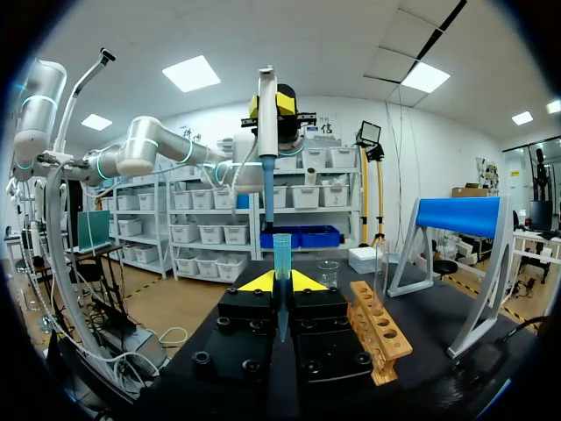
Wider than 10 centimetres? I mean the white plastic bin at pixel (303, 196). Yes
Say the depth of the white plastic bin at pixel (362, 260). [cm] The depth is 59.2 centimetres.
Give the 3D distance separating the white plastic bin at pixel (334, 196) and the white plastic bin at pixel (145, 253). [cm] They're about 281.0 centimetres apart.
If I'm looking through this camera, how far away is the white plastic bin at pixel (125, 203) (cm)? 212.6 centimetres or so.
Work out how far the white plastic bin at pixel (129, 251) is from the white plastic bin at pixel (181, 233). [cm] Around 135.3 centimetres.
